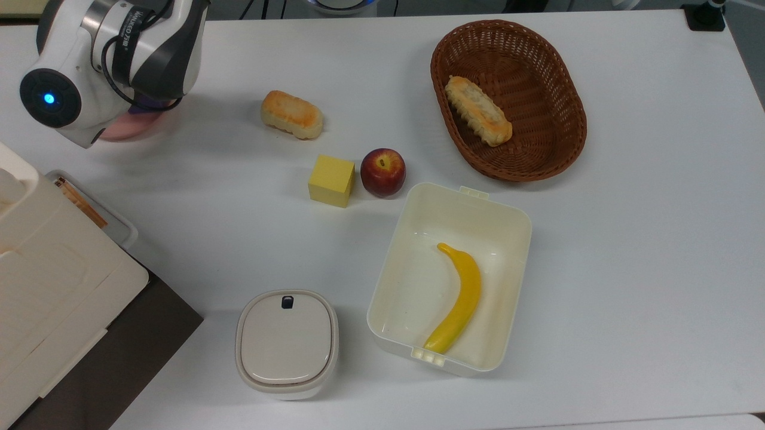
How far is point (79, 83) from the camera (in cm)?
62.4
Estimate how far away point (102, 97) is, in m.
0.67
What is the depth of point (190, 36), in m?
0.67
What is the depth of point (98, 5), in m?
0.64
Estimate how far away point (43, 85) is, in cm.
61.2
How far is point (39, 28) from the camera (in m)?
0.64
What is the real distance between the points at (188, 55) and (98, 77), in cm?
11.8
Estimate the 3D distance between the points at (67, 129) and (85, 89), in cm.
5.6
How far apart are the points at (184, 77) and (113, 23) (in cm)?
9.7
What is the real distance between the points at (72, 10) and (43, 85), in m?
0.10
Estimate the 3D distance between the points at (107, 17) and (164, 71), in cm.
8.6
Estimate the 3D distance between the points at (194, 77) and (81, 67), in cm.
12.8
